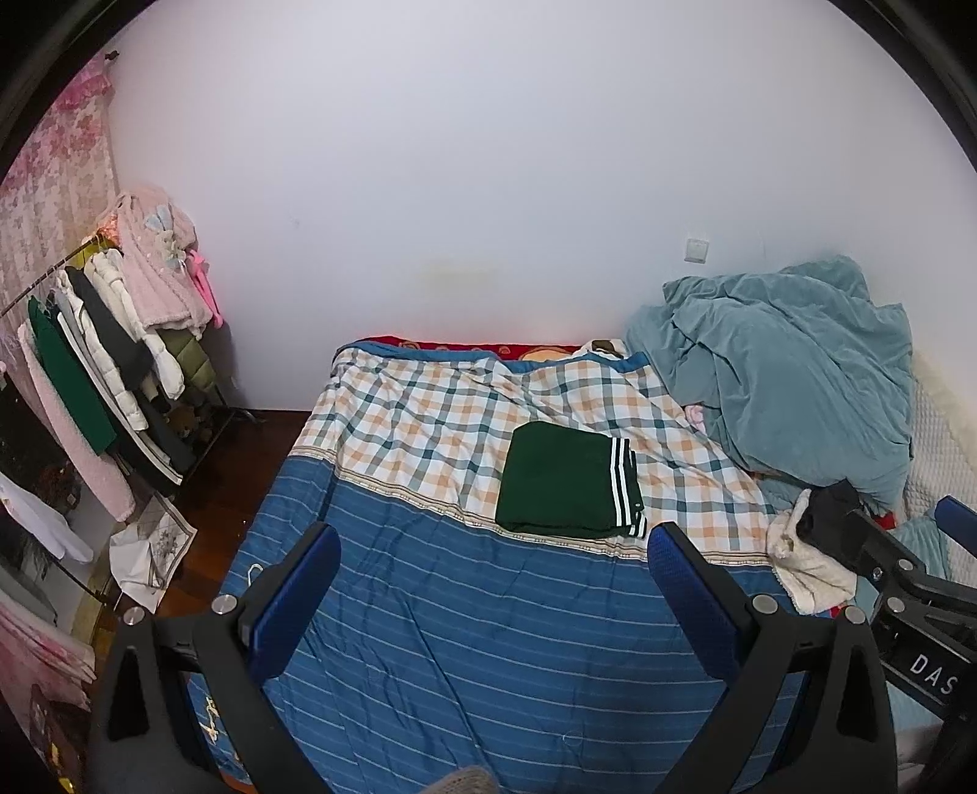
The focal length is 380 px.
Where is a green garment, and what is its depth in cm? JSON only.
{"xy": [571, 484], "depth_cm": 81.9}
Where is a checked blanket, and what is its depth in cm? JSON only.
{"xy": [419, 428], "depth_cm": 106.2}
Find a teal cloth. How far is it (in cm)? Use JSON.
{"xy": [799, 373], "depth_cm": 74.0}
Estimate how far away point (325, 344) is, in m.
1.486
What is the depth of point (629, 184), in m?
0.946
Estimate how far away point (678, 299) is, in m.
1.129
